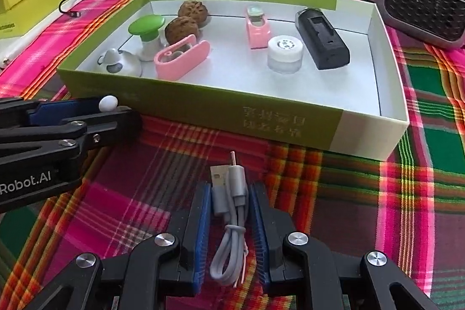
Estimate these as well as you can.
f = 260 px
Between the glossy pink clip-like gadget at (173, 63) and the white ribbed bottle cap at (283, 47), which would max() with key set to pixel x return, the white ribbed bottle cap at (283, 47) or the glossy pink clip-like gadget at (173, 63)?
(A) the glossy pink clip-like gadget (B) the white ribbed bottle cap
(B)
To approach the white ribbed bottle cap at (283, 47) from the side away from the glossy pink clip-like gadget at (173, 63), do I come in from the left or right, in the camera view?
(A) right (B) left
(A)
